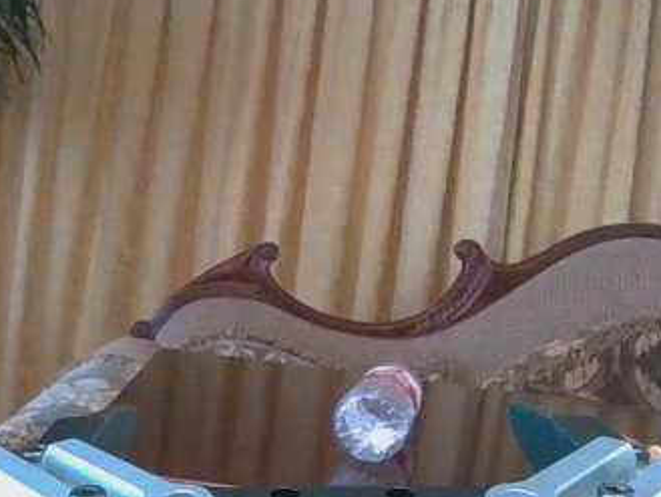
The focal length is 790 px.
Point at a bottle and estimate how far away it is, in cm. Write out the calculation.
Position in the image: (376, 411)
Endpoints: (352, 388), (407, 439)
Size in the image = √((407 − 352)² + (439 − 388)²) = 75 px
Real size ≈ 6.2 cm
Depth = focal length × real size ÷ size in the image = 790 × 6.2 ÷ 75 = 65.3 cm
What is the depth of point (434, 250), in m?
2.701
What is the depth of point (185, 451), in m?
0.650
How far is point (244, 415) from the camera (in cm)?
77.6
